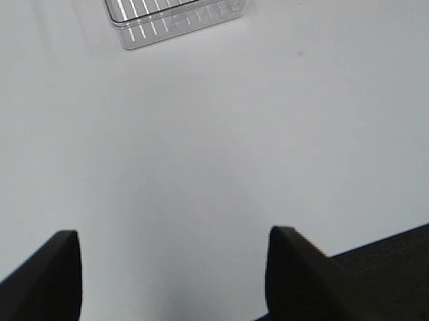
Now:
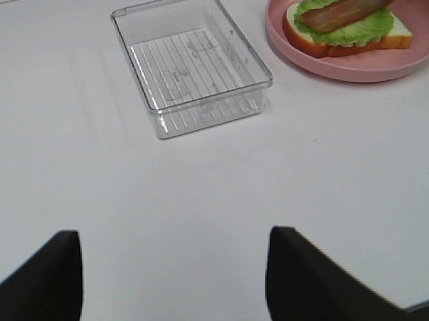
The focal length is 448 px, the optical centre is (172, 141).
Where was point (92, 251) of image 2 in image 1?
[55, 187]
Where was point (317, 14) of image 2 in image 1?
out of view
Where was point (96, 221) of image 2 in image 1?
[57, 152]
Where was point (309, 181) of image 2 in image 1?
[290, 105]
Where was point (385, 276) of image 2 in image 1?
[356, 213]
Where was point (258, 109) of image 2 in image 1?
[241, 11]
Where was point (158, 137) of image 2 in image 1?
[123, 47]
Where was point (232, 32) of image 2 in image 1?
out of view
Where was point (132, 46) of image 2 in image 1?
out of view
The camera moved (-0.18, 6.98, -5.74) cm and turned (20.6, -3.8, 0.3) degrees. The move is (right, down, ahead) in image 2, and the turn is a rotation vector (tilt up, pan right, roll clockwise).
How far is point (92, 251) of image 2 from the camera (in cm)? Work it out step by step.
Match in image 1: (55, 187)
Lens distortion: small
With the camera's turn undone = (55, 187) rotated by (-20.6, 3.8, -0.3) degrees = (76, 362)
Parallax in y = 362 - 251 = 111 px
Pixels from centre = 362 - 141 = 221 px
Depth = (focal length * move down - pixels from centre * move ahead) / parallax = (448 * 6.98 - 221 * (-5.74)) / 111 = (3127.04 - (-1268.54)) / 111 = 4395.58 / 111 = 39.6 cm
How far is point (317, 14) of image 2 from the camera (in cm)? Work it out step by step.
Match in image 1: out of view, so can't triangulate
Estimated depth ≈ 55.4 cm
